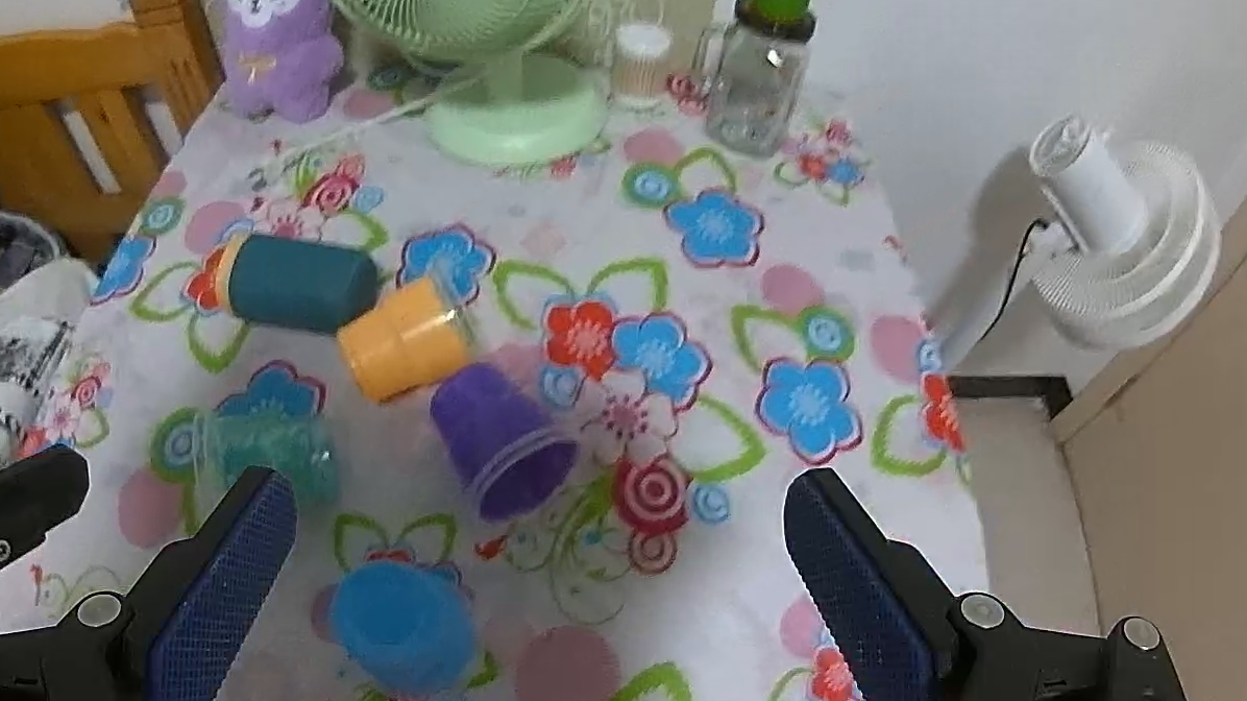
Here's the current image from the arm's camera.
### For a vector drawn from the purple plush toy to the purple cup at pixel (511, 457) in image coordinates, does its horizontal component point right or left?
right

### Which of the purple plush toy or the orange cup at pixel (413, 339) leaves more empty space between itself and the top of the image?
the orange cup

### Sweeping your eyes across from the left edge, would the purple plush toy be seen before or after the midpoint?
before

### If a background remover erased everything farther away than the nearer of the purple plush toy and the orange cup at pixel (413, 339), would the purple plush toy be erased?
yes

### Would it be correct to say the purple cup at pixel (511, 457) sits farther from the lens than the purple plush toy?
no

